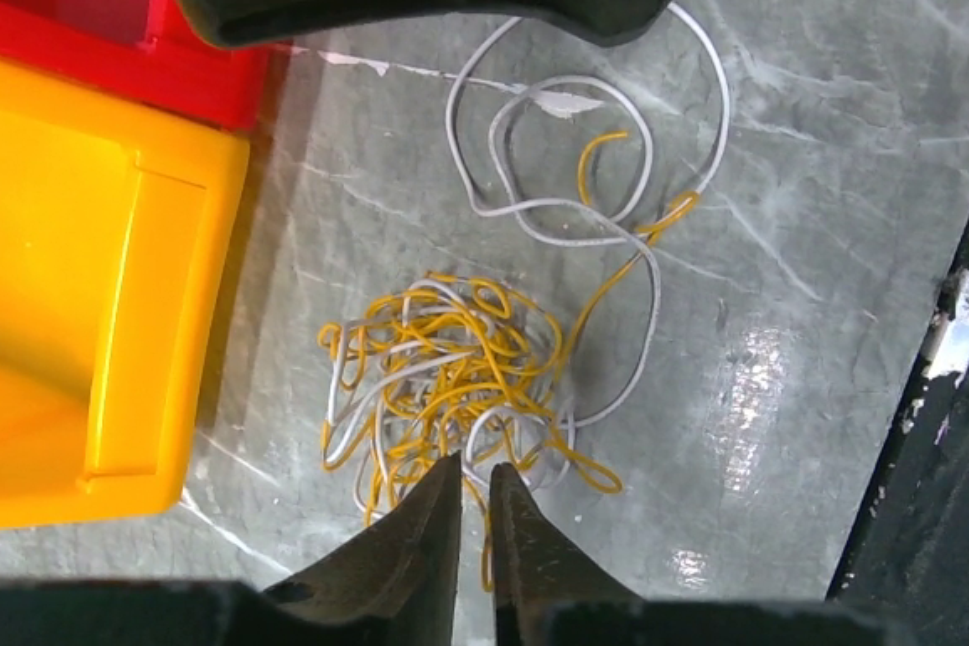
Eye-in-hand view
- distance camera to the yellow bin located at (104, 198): 8.7 in.
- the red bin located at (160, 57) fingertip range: 5.1 in.
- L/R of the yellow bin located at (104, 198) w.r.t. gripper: Left.
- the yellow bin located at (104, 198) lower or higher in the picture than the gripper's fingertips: Higher.
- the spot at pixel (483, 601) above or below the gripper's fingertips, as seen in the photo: Below.
